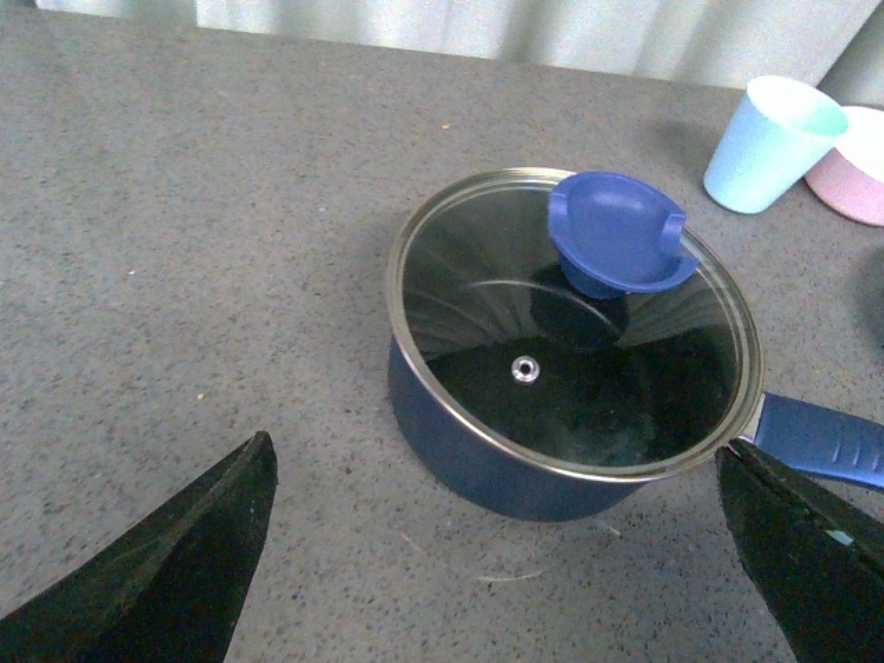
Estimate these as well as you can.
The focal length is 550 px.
Is the pot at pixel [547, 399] to your left, gripper-wise? Return a boolean.
Answer:
false
I need the approach-axis distance from the fingertips to the pot. Measure in centimeters. Digits only.
Answer:
17.2
